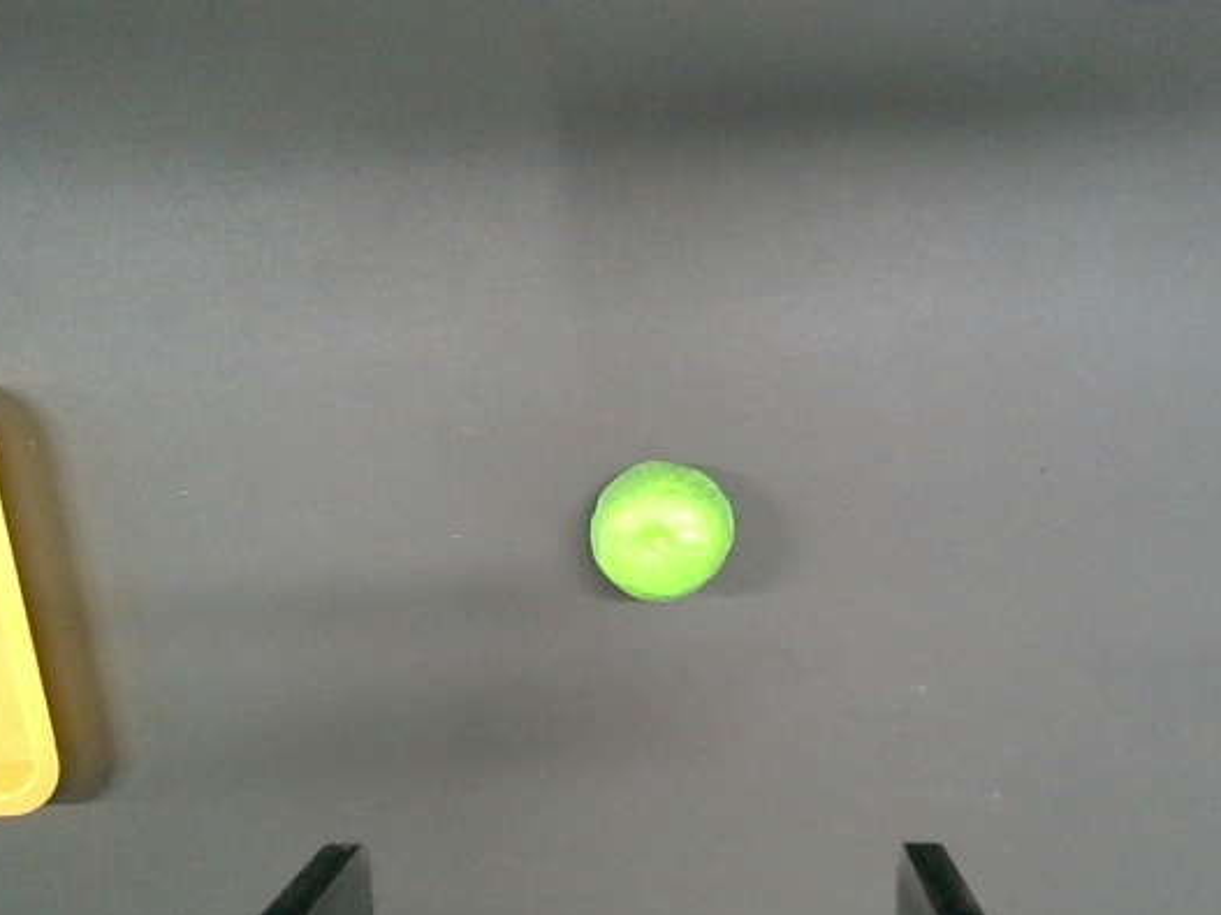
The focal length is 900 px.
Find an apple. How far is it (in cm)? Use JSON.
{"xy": [663, 531], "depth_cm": 44.8}
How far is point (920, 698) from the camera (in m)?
0.538
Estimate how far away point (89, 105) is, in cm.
47.4
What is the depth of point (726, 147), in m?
0.471
